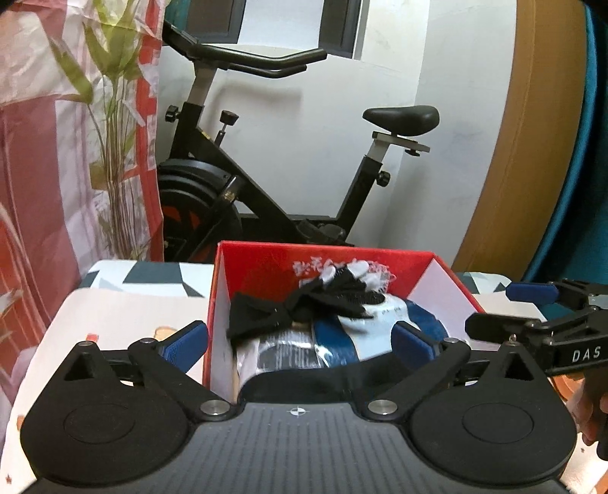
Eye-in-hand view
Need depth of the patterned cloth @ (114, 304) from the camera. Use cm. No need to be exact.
37 cm
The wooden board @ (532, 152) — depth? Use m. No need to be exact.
0.52 m
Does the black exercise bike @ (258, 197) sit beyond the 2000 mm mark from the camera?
No
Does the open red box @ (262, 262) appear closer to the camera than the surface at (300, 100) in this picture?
Yes
